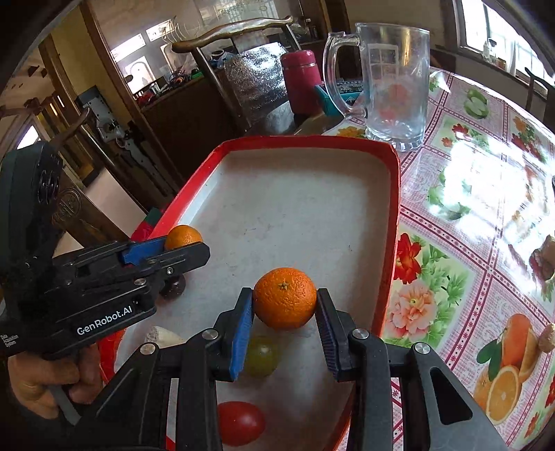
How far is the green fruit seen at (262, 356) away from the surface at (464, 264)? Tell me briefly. Best guess: 162 millimeters.
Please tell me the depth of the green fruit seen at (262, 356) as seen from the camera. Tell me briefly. About 107 millimeters.
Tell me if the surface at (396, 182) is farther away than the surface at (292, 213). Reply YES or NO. NO.
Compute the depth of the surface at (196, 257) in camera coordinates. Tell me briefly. The surface at (196, 257) sits about 145 millimeters away.
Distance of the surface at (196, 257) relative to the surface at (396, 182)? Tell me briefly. Roughly 162 millimeters in a straight line.
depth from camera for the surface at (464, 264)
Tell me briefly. 122 millimeters, roughly.
